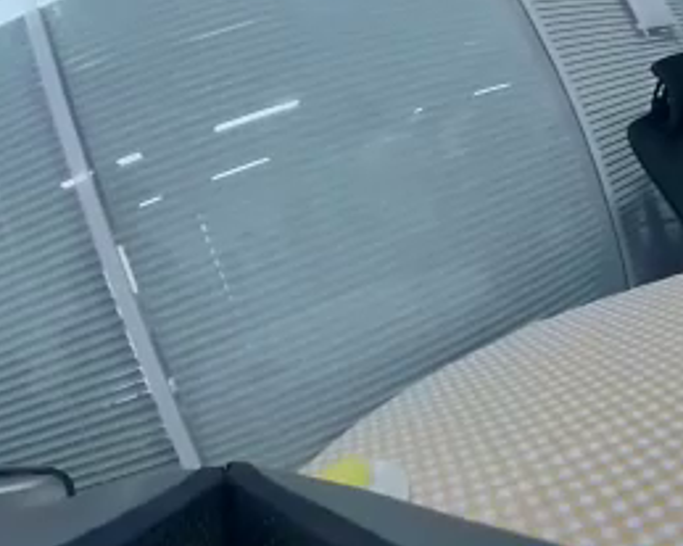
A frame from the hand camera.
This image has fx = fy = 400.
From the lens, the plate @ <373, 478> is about 425 mm away.
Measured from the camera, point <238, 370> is 684 mm away.
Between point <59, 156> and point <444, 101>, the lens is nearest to point <59, 156>.
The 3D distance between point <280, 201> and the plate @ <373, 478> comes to 478 mm.
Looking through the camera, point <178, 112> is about 648 mm away.
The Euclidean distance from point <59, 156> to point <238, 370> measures 514 mm.
